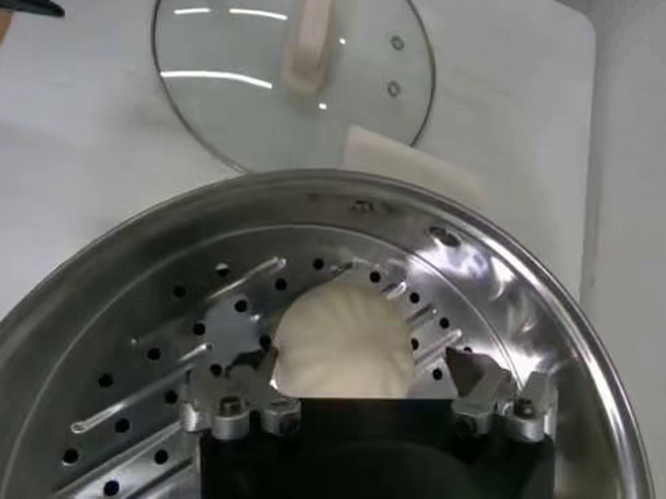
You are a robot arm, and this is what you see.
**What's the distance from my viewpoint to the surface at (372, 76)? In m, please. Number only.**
0.459

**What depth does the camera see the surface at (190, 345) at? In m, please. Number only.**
0.245

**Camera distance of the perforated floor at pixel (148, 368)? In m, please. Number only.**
0.239

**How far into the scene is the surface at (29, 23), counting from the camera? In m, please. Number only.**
0.387

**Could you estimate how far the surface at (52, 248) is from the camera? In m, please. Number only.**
0.358

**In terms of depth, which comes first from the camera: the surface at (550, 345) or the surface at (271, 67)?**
surface at (550, 345)

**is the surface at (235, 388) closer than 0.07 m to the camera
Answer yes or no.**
No.

